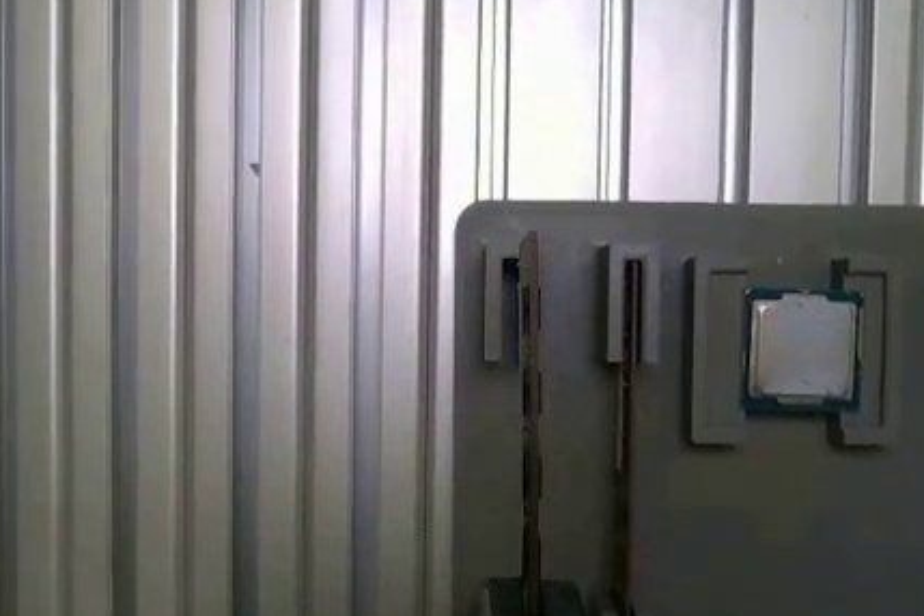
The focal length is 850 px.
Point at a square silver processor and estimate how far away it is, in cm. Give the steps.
Location: (804, 350)
Endpoints: (801, 404), (804, 294)
Span in pixels = sqrt((804 - 801)**2 + (404 - 294)**2) = 110 px
True span ~ 3.3 cm
Distance from the camera = focal length * true span / span in pixels = 850 * 3.3 / 110 = 25.5 cm
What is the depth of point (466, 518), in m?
0.27
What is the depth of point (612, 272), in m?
0.25
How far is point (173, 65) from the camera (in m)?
0.27
